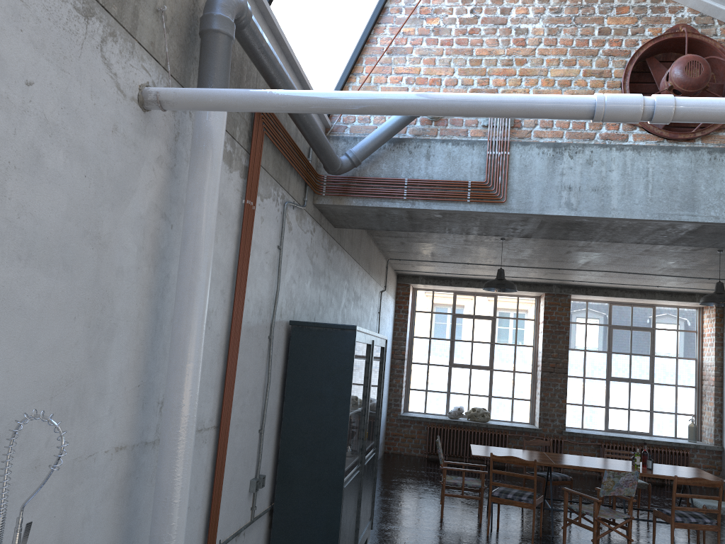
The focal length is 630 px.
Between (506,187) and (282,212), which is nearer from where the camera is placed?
(282,212)

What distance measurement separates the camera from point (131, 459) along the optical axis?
284 centimetres

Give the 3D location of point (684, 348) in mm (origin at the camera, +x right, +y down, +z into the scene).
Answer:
(7053, 1684, 13762)

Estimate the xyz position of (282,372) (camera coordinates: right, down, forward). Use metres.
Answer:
(-0.66, 0.84, 5.24)

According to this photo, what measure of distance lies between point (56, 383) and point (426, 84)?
15.3 ft

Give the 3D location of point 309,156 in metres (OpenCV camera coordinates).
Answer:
(-0.47, -1.03, 5.60)

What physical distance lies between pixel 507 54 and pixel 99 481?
5.06 metres

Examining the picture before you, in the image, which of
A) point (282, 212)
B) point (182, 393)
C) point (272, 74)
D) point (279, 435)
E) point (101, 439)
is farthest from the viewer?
point (279, 435)

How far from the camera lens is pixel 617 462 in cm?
854

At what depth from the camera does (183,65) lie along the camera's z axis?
310 centimetres

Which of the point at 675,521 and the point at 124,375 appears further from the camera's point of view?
the point at 675,521

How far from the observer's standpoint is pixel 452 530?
779 centimetres

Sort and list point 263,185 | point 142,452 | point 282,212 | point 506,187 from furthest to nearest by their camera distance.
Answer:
point 506,187 → point 282,212 → point 263,185 → point 142,452

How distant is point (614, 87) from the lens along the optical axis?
5.73 metres

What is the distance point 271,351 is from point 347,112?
2.58m

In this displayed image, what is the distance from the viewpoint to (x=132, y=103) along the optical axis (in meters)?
2.66

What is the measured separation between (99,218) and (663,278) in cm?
1119

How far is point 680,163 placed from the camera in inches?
215

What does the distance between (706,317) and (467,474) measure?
637 cm

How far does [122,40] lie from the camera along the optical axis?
100 inches

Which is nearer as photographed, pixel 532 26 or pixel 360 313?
pixel 532 26

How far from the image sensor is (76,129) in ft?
7.51

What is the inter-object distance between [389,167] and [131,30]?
11.3 feet
